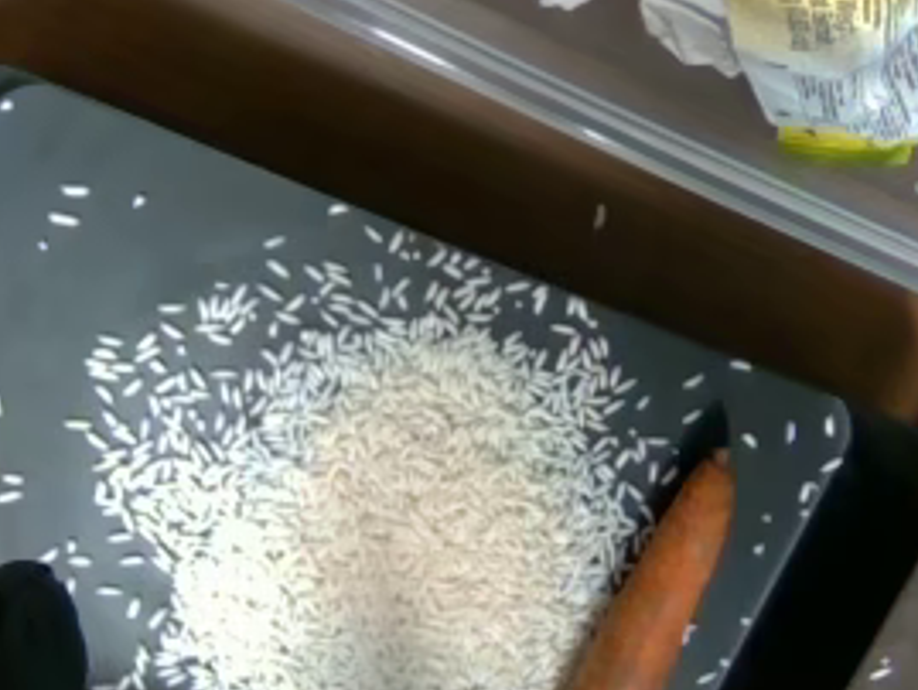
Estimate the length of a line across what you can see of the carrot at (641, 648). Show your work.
True size ≈ 2.5 cm
Opposite edges: (591, 629), (673, 661)
Size in the image = √((673 − 591)² + (661 − 629)²) = 88 px
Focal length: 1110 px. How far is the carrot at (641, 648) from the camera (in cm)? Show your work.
Depth = focal length × true size / size in the image = 1110 × 2.5 / 88 = 31.5 cm
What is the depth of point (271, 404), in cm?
29.3
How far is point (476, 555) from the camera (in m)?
0.31
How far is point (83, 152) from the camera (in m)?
0.27
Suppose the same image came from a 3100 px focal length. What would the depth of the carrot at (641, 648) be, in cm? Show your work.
Depth = focal length × true size / size in the image = 3100 × 2.5 / 88 = 88.1 cm
